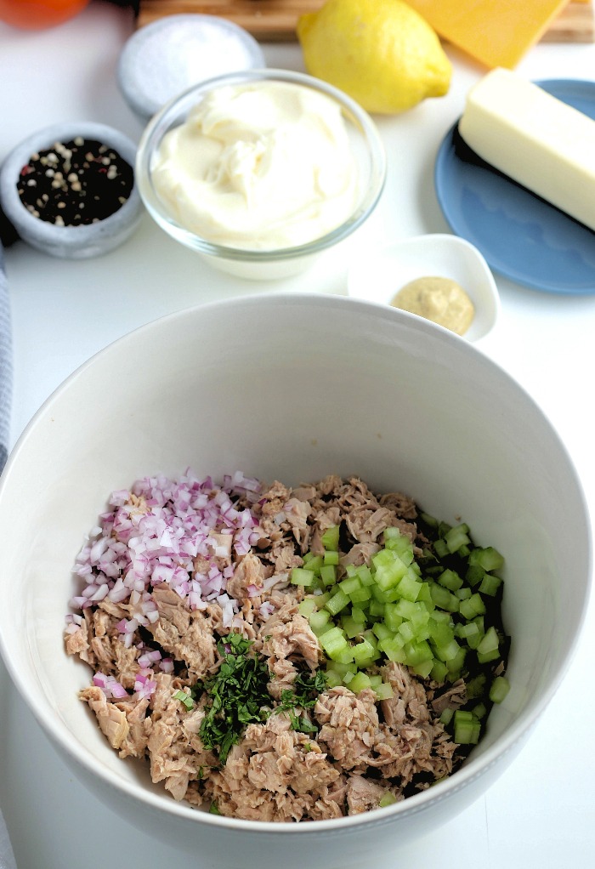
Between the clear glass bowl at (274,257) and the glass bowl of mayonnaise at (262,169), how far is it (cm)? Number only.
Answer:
4.4
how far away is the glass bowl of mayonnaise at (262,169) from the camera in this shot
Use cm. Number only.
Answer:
61.6
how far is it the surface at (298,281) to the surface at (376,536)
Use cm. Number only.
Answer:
16.7
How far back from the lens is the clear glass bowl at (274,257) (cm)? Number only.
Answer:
60.9
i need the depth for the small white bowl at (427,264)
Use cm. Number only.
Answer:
63.9
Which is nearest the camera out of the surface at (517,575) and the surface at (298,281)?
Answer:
surface at (517,575)
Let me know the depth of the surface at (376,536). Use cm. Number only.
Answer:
53.6
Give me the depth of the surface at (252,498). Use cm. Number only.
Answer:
55.7
